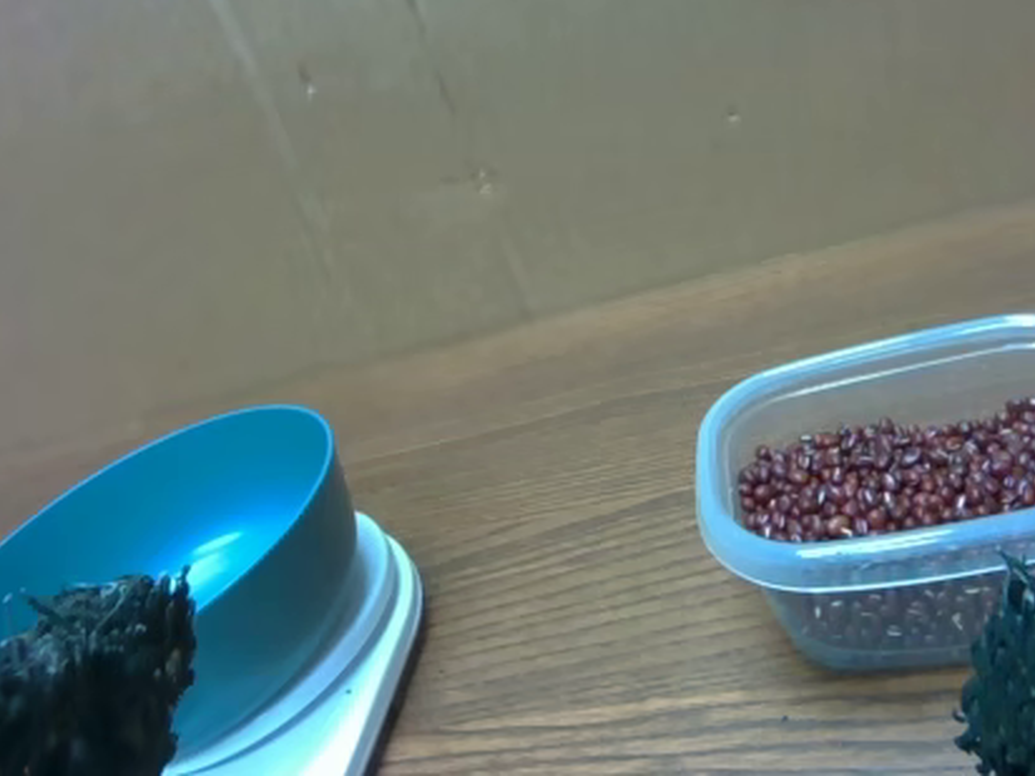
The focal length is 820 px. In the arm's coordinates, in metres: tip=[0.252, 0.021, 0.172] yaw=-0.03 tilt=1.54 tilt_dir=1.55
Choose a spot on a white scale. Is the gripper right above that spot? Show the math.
White scale: pixel (312, 734)
Going straight down, the gripper lands: below the picture
Error right in the picture ≈ -0.166 m
Error up in the picture ≈ 0.138 m
Picture right, in the arm's axes = (cos(yaw), sin(yaw)) = (cos(-0.03), sin(-0.03)) = (1.000, -0.030)
Picture up, in the arm's axes = (-sin(yaw), cos(yaw)) = (0.030, 1.000)
Move = error right · picture right + error up · picture up = -0.166 · (1.000, -0.030) + 0.138 · (0.030, 1.000) = (-0.162, 0.143) m
New position = tip + move = (0.252, 0.021) + (-0.162, 0.143) = (0.090, 0.164) m
Distance to move = √((-0.162)² + 0.143²) = 0.216 m
Lined up (within 0.02 m)? 0.216 ≥ 0.02, so no
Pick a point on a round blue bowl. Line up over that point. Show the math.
Round blue bowl: pixel (224, 503)
Going straight down, the gripper lands: below the picture
Error right in the picture ≈ -0.233 m
Error up in the picture ≈ 0.252 m
Picture right, in the arm's axes = (cos(yaw), sin(yaw)) = (cos(-0.03), sin(-0.03)) = (1.000, -0.030)
Picture up, in the arm's axes = (-sin(yaw), cos(yaw)) = (0.030, 1.000)
Move = error right · picture right + error up · picture up = -0.233 · (1.000, -0.030) + 0.252 · (0.030, 1.000) = (-0.225, 0.259) m
New position = tip + move = (0.252, 0.021) + (-0.225, 0.259) = (0.027, 0.280) m
Distance to move = √((-0.225)² + 0.259²) = 0.343 m
Lined up before moving (within 0.02 m)? 0.343 ≥ 0.02, so no
